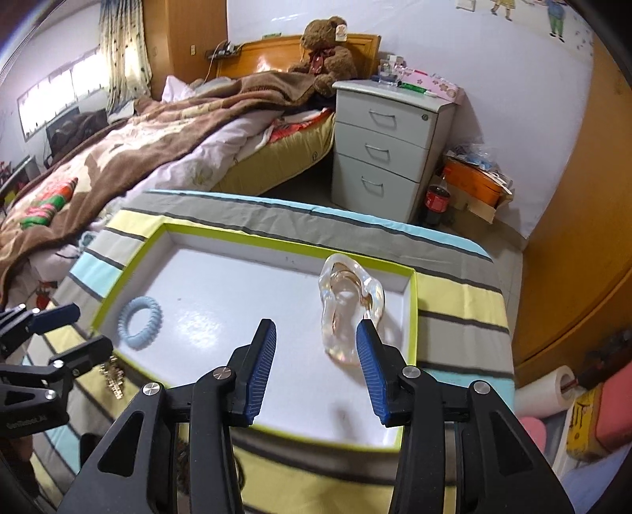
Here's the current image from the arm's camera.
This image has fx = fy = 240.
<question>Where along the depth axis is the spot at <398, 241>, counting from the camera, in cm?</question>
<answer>27.1 cm.</answer>
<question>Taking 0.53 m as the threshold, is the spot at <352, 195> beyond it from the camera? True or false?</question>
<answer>True.</answer>
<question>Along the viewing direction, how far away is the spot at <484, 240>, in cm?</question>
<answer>101.6 cm.</answer>
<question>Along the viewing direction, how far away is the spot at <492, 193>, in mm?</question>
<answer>799 mm.</answer>
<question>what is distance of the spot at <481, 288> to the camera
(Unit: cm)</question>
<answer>22.9 cm.</answer>
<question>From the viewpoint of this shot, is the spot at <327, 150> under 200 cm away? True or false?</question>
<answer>True.</answer>
